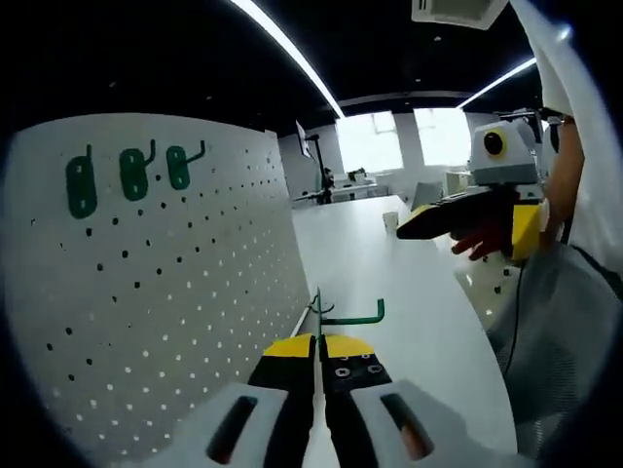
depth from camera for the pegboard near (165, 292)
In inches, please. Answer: 5 inches
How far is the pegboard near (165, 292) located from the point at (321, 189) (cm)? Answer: 216 centimeters
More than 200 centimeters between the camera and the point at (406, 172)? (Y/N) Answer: Y
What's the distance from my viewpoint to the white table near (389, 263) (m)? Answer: 0.57 meters
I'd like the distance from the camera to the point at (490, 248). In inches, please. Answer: 7 inches
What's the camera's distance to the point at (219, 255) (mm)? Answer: 213 millimeters
